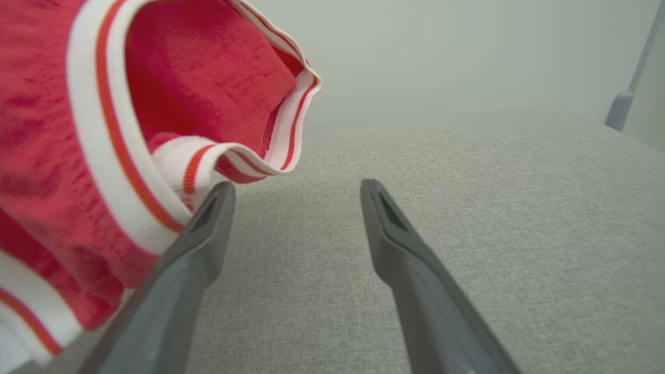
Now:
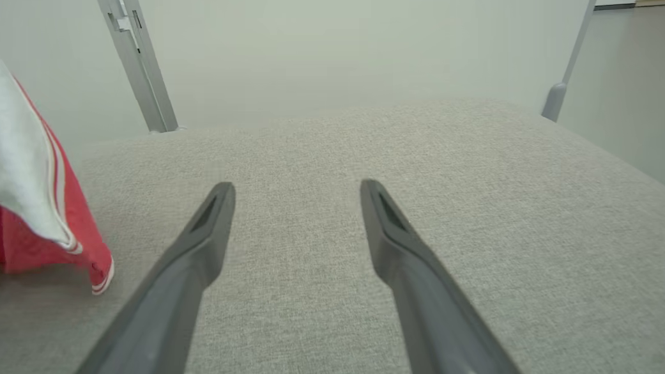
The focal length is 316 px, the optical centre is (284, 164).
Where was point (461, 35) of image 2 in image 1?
[517, 42]
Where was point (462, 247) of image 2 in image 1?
[554, 293]
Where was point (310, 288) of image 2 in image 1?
[380, 335]
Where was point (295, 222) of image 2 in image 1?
[356, 254]
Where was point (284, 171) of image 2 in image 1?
[338, 194]
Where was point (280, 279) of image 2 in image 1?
[344, 323]
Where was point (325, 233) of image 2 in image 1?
hidden
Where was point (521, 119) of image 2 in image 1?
[599, 138]
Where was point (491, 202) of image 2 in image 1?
[581, 239]
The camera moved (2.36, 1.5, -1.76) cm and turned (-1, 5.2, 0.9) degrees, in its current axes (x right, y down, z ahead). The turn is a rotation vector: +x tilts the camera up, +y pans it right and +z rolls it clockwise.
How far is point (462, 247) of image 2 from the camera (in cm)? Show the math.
In image 1: (554, 293)
Lens distortion: too large to triangulate
Estimated depth ≈ 22.2 cm
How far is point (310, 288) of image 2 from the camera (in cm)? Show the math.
In image 1: (380, 335)
Lens distortion: small
Without the rotation = (380, 335) rotated by (1, -5.2, -0.9) degrees = (351, 323)
Disparity in x = 351 - 310 = 41 px
Pixels from centre = 351 - 284 = 67 px
Depth = (focal length * move right - pixels from centre * move ahead) / disparity = (316 * 2.36 - 67 * (-1.76)) / 41 = (745.76 - (-117.92)) / 41 = 863.68 / 41 = 21.1 cm
